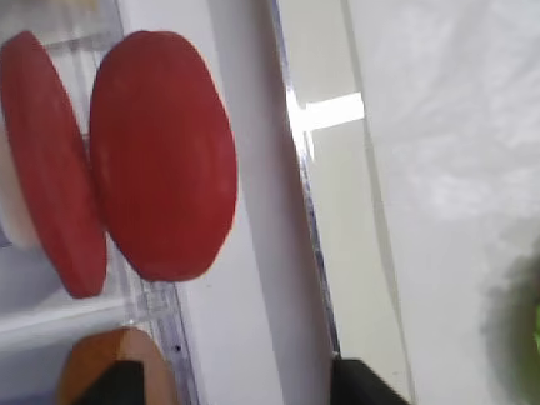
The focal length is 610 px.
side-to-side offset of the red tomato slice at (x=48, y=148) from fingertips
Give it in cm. left by 5.2 cm
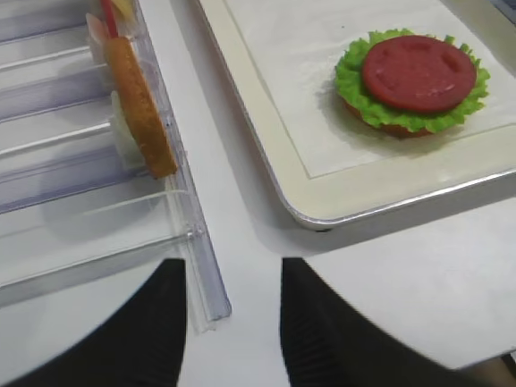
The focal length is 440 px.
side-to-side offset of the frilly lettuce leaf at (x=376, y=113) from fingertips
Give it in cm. right by 11.3 cm
